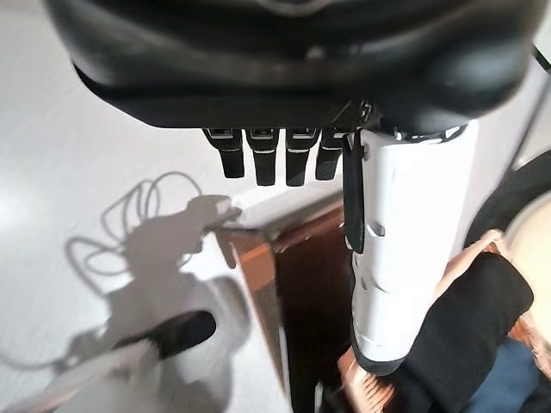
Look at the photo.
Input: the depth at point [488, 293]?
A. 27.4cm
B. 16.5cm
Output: A
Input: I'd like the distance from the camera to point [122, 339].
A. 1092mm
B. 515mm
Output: B
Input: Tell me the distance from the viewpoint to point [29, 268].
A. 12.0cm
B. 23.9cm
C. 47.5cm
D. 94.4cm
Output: C
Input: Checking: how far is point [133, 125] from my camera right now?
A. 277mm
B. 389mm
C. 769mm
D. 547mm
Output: D
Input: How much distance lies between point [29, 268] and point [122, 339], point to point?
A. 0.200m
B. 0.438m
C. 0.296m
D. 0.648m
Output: A
